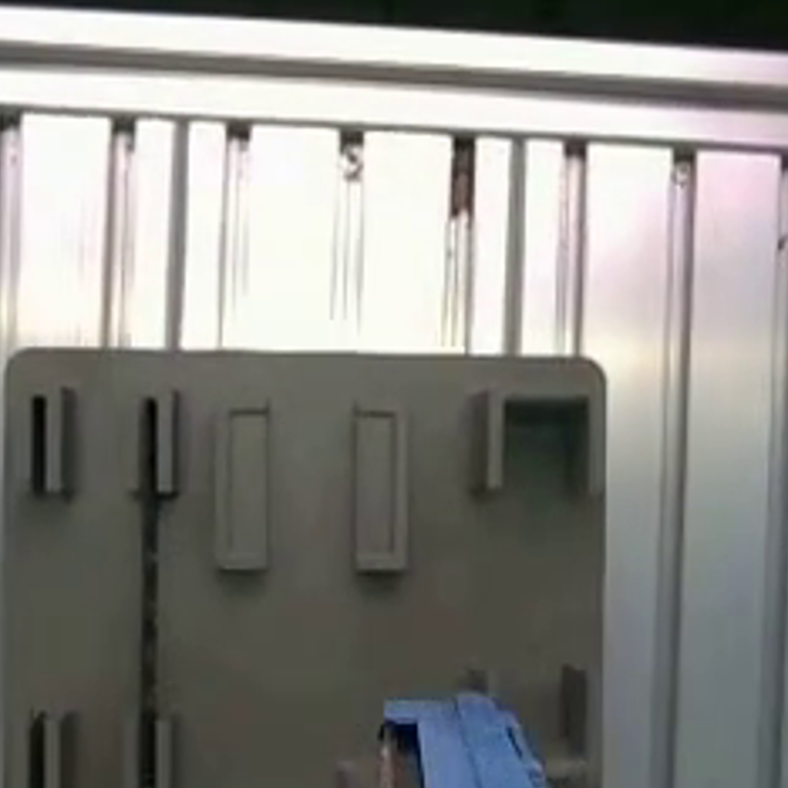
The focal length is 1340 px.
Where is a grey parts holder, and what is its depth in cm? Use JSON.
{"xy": [257, 543], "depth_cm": 45.3}
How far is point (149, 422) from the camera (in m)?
0.436
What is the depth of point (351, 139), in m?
0.479
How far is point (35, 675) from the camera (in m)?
0.458
